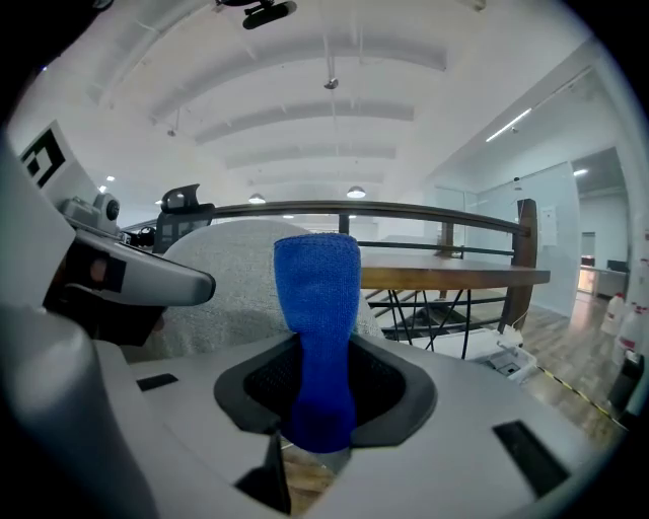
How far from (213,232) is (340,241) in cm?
17.2

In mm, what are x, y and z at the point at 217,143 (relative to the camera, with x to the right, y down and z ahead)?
(-2962, -3196, 3079)

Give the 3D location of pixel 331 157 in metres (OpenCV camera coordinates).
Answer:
(0.160, -3.079, 4.118)

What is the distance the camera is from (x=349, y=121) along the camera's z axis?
277.7 cm

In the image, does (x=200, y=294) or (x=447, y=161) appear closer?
(x=200, y=294)

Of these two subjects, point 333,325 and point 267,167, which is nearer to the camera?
point 333,325

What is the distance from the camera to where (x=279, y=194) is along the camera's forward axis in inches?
226.69

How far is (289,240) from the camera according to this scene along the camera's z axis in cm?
10.0

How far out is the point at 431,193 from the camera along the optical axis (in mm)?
2999

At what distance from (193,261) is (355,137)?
14.868 ft

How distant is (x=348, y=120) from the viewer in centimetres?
275.7

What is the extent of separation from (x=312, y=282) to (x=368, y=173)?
5606 mm

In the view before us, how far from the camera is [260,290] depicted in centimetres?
14.5

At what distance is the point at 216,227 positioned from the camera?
175 millimetres

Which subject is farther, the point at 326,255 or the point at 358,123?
the point at 358,123

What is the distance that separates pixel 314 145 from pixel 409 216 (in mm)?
4174

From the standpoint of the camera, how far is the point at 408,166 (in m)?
3.108
